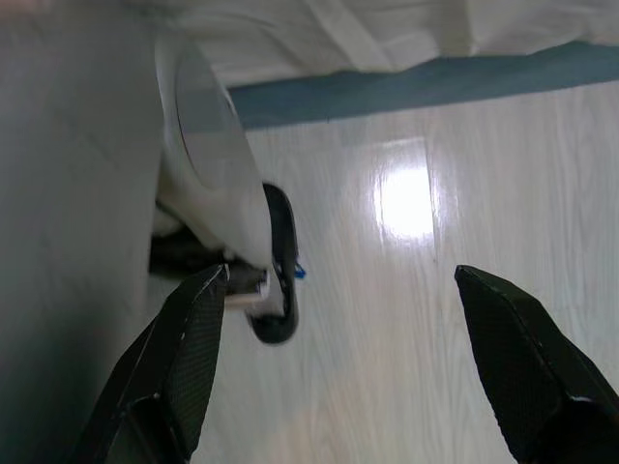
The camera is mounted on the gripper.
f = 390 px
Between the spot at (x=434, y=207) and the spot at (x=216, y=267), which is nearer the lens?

The spot at (x=216, y=267).

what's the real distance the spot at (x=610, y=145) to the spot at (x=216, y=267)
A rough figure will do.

577 millimeters.

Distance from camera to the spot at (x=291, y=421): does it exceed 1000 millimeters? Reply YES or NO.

NO.

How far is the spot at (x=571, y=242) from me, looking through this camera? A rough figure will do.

503 millimeters.

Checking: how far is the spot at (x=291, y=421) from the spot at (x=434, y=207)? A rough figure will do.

348 millimeters.

